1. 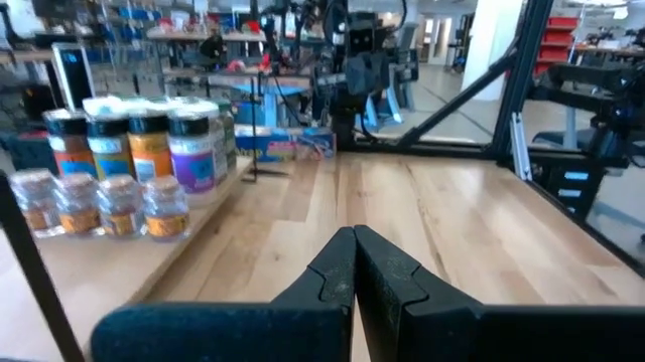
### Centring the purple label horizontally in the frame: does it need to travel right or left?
Right

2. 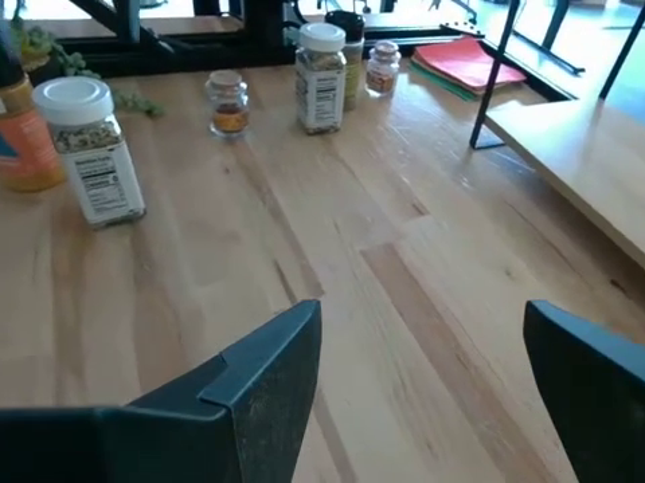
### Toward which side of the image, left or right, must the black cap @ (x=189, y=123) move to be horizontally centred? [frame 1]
Right

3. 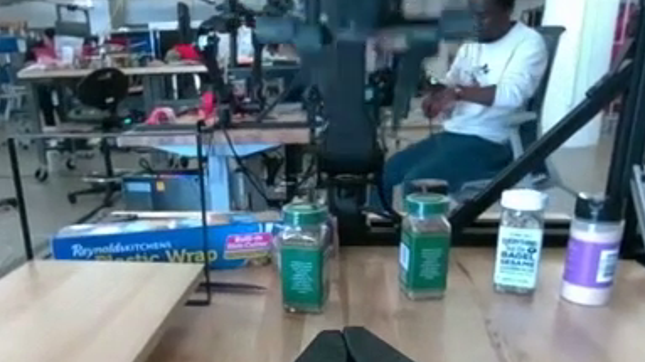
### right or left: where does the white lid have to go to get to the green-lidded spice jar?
Left

